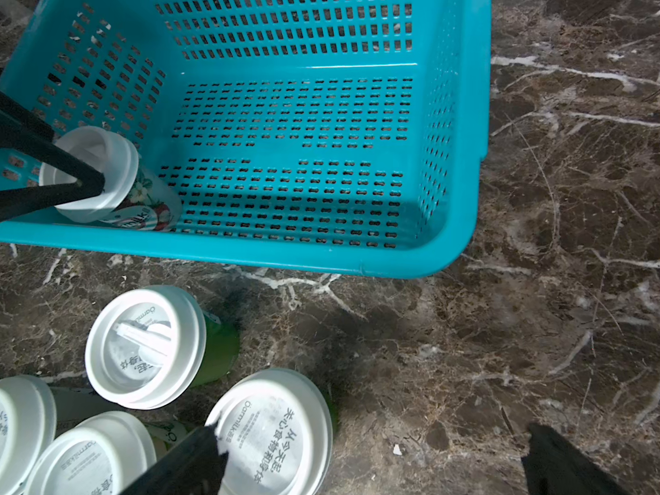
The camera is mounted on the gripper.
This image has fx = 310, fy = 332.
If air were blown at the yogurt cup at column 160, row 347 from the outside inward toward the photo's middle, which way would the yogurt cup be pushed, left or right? right
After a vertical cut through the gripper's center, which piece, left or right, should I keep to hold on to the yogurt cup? left
